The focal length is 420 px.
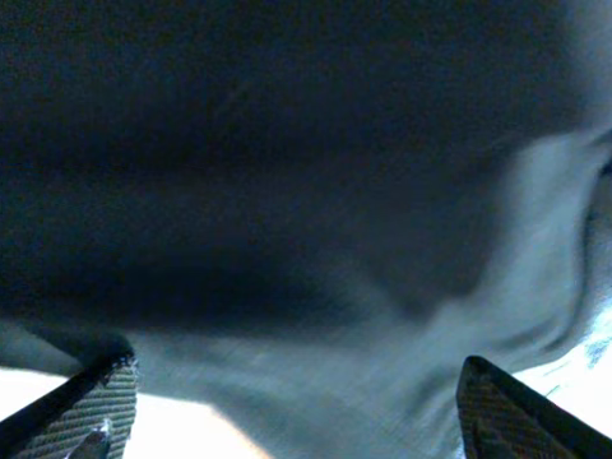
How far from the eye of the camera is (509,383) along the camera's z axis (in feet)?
0.259

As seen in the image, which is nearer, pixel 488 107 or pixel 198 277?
pixel 198 277

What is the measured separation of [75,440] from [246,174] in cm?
6.5

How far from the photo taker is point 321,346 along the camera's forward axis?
0.144 m

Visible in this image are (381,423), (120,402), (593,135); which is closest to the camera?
(120,402)

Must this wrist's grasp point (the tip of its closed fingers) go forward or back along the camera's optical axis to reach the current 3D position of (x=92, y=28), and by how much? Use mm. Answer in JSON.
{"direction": "back", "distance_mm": 23}

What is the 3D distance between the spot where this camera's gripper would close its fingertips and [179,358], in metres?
0.037

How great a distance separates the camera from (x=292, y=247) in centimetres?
11.7

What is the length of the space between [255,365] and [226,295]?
0.032 metres

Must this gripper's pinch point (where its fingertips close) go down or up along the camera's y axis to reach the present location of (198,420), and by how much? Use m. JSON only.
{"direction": "down", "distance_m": 0.027}

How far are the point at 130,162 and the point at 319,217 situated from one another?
52 millimetres

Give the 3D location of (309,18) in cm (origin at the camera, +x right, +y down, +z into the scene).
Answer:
(0.1, -4.7, 9.2)

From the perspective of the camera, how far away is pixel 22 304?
8.7 cm

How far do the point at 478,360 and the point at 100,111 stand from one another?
93 millimetres

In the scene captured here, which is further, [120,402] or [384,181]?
[384,181]

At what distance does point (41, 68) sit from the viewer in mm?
71

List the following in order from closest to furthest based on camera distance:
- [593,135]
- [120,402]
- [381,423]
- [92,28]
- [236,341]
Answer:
[92,28]
[120,402]
[236,341]
[593,135]
[381,423]

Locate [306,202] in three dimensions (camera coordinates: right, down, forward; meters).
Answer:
(0.000, -0.007, 0.113)

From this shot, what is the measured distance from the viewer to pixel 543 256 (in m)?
0.190

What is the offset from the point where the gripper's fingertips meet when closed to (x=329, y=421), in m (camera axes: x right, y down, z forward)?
(0.014, 0.045, 0.075)

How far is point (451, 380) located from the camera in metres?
0.204

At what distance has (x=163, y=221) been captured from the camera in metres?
0.095

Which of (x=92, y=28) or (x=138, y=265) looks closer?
(x=92, y=28)

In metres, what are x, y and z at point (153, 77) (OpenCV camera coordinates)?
(-0.030, -0.030, 0.081)

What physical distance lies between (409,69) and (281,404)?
0.118 m

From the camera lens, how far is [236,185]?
10.0 centimetres

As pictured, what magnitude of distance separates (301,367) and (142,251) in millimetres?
75
